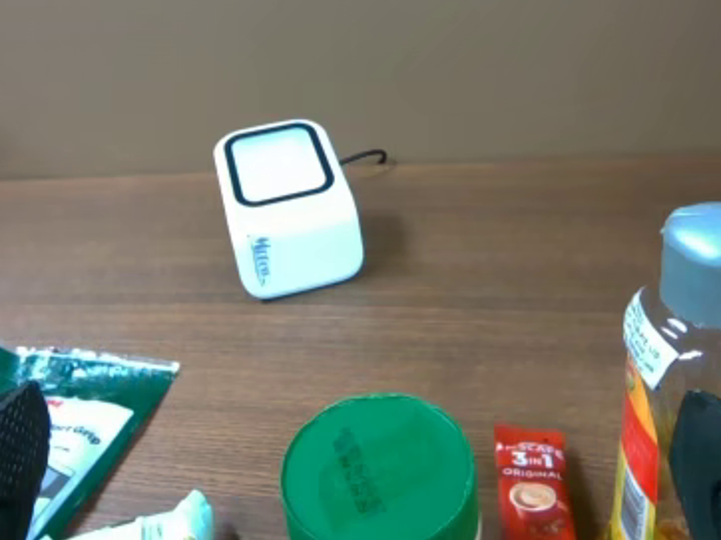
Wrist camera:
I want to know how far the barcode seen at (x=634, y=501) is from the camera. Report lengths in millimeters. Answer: The barcode seen at (x=634, y=501) sits about 223 mm away.
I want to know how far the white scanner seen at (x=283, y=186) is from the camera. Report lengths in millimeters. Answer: The white scanner seen at (x=283, y=186) sits about 457 mm away.
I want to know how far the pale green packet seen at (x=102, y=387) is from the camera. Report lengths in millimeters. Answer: The pale green packet seen at (x=102, y=387) sits about 384 mm away.
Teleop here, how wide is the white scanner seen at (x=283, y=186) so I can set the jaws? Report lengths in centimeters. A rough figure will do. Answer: 8 cm, roughly.
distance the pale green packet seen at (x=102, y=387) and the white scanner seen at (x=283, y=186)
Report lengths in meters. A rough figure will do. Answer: ~0.17 m
